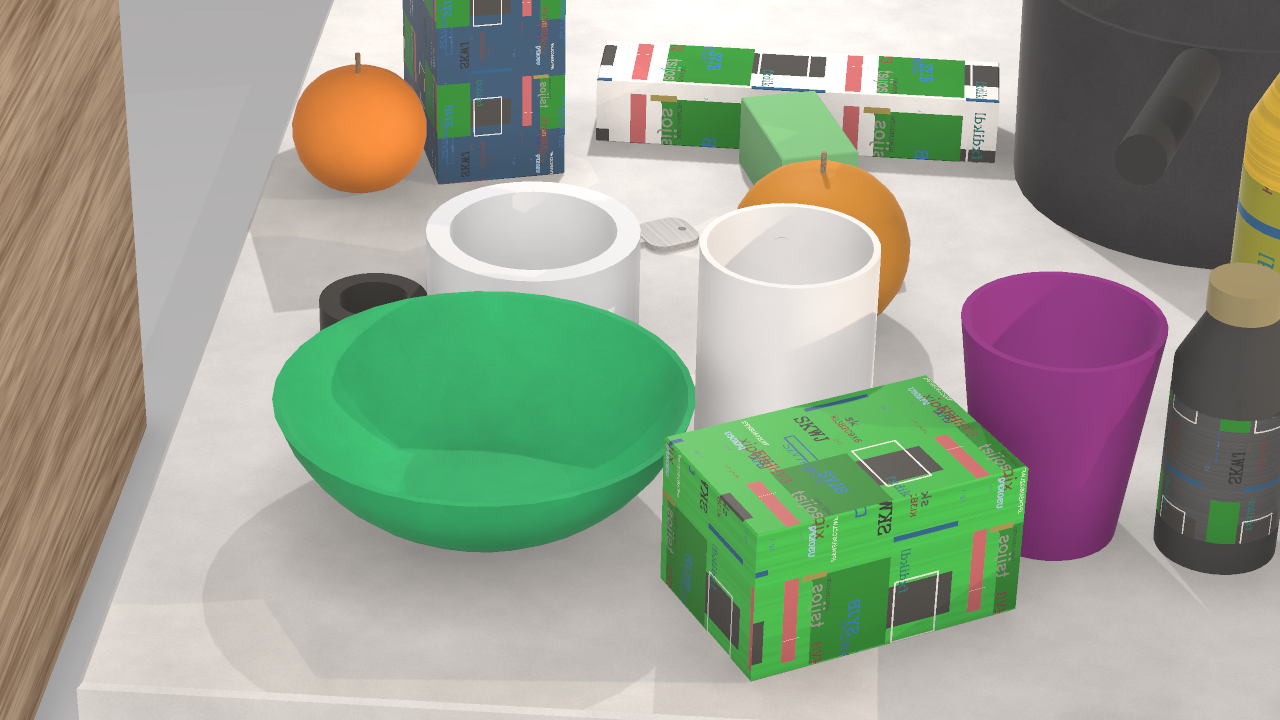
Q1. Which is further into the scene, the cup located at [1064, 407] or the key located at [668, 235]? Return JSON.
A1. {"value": "key"}

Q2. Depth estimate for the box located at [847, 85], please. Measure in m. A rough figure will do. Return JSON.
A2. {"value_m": 1.6}

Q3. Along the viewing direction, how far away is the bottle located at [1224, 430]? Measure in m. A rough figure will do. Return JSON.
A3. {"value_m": 1.3}

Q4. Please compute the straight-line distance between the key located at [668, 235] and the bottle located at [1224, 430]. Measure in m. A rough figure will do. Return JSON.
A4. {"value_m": 0.4}

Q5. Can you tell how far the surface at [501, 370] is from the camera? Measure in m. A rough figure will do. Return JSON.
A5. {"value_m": 1.4}

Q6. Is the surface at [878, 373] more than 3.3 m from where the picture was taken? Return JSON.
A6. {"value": false}

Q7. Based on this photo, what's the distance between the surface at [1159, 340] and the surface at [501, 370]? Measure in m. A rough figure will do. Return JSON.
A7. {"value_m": 0.3}

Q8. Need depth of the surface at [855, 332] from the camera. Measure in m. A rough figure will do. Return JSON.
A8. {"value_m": 1.3}

